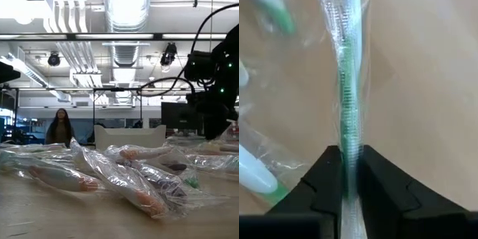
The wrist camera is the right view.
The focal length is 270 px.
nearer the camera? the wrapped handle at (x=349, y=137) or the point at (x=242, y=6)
The nearer one is the wrapped handle at (x=349, y=137).
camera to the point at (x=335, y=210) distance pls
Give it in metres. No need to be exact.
Around 0.06 metres.
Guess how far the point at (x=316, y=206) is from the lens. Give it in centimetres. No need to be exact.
Depth: 6 centimetres.
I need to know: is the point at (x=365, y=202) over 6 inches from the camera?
nope
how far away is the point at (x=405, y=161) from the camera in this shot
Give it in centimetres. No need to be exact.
Approximately 14 centimetres.
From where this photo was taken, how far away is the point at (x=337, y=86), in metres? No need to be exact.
I'd say 0.13 metres.
